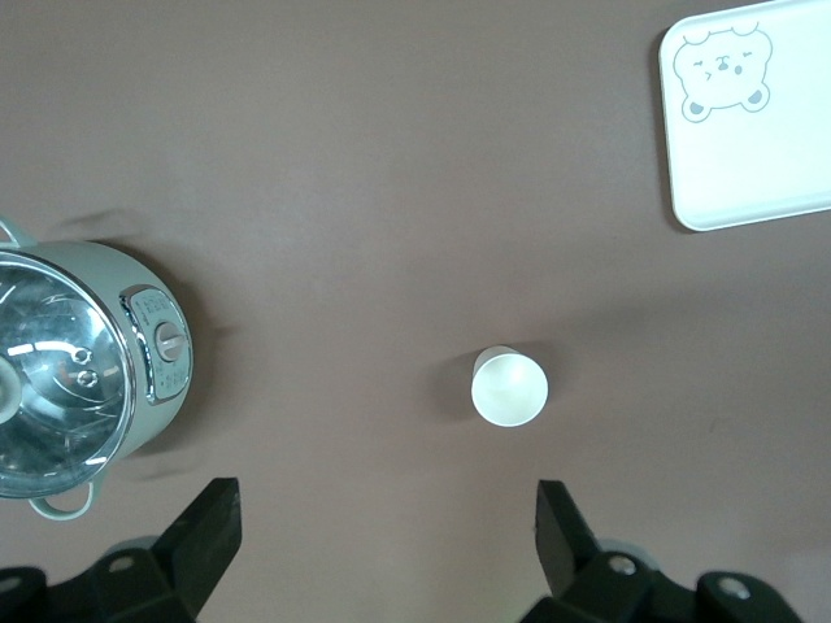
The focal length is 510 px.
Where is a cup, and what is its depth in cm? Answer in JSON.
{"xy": [509, 388], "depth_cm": 49.7}
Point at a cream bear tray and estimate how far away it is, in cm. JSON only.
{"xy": [745, 72], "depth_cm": 53.0}
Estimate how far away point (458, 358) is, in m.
0.59
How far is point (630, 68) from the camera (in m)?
0.53
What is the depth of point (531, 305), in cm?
57.8
